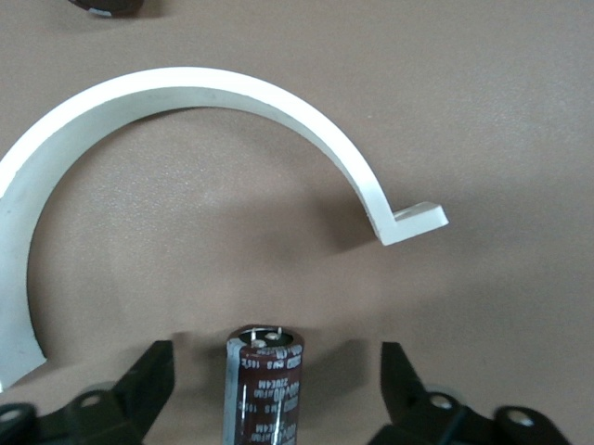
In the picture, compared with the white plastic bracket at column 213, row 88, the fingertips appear lower.
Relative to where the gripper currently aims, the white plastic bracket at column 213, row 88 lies 20 mm left and 114 mm up.
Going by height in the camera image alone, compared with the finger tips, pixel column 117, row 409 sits lower.
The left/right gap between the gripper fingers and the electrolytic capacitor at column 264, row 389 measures 2 mm left.
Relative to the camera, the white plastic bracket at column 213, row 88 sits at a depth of 128 mm.
